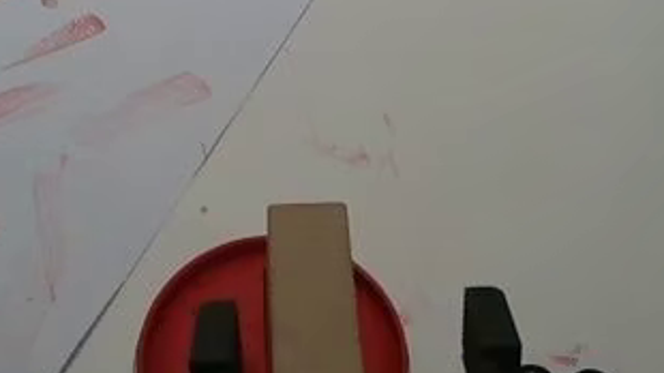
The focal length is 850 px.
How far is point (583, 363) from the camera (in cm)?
22.1
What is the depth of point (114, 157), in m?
0.24
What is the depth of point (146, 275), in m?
0.22
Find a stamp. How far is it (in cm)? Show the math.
Pixel: (313, 314)
Edge pixels: (267, 328), (355, 323)
Apparent span = √((355 − 267)² + (328 − 323)²) = 88 px
Real span ≈ 1.8 cm
Distance = focal length × real span ÷ apparent span = 850 × 1.8 ÷ 88 = 17.4 cm
